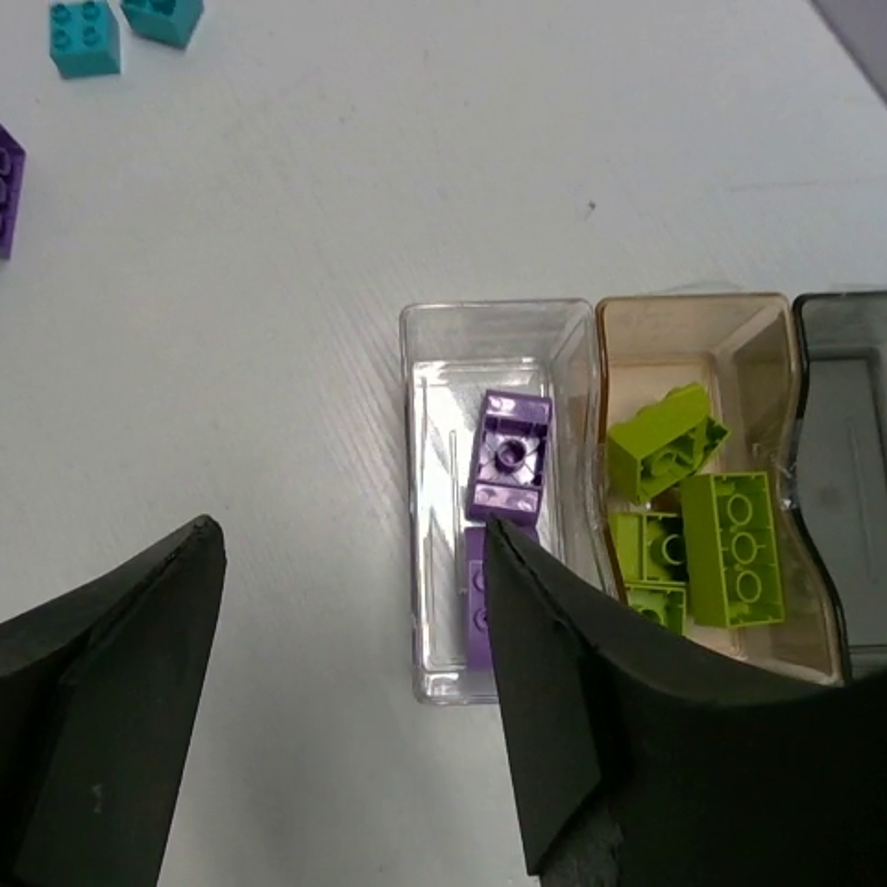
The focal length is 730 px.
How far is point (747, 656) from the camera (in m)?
0.33
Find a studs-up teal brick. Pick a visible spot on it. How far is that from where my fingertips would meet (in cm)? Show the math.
Where the fingertips would meet: at (352, 535), depth ≈ 14.9 cm
Studs-up teal brick: at (84, 28), depth ≈ 38.1 cm
Forward = object depth - fingertip depth = 38.1 - 14.9 = 23.2 cm
Right of the fingertips ≈ -15.3 cm
Down from the fingertips ≈ -24.3 cm
Distance = √(forward² + right² + down²) = √(23.2² + (-15.3)² + (-24.3)²) = 36.9 cm
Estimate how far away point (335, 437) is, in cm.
36.0
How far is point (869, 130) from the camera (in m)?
0.38
